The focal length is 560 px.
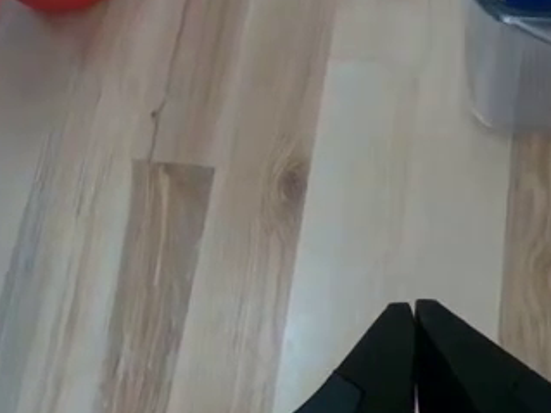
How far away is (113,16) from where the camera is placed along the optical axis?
0.302m

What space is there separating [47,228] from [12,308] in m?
0.038

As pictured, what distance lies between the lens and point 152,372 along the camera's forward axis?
243 millimetres

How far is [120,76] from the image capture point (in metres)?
0.291

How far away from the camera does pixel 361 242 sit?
9.40 inches

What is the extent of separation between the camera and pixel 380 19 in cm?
26.8

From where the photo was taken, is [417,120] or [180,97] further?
[180,97]

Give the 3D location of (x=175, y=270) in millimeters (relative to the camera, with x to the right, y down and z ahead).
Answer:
(-43, 28, 254)

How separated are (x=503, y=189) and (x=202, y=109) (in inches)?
5.67

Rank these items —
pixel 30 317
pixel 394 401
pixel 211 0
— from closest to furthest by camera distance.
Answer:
pixel 394 401
pixel 30 317
pixel 211 0

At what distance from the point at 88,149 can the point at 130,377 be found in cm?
10.9

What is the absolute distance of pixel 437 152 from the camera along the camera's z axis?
243 millimetres

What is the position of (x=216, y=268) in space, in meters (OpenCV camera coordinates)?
(-0.025, 0.027, 0.250)

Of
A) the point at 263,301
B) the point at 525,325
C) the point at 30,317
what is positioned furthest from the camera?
the point at 30,317

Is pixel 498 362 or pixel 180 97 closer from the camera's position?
pixel 498 362

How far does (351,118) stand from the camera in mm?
257

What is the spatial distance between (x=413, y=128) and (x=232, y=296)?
0.359 feet

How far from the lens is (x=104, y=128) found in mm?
284

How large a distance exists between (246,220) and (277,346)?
57 mm

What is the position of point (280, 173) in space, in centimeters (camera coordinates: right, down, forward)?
(0.3, -1.5, 25.7)

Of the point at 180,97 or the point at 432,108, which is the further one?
the point at 180,97

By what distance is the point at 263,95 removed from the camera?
0.886 ft

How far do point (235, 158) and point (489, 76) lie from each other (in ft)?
0.402
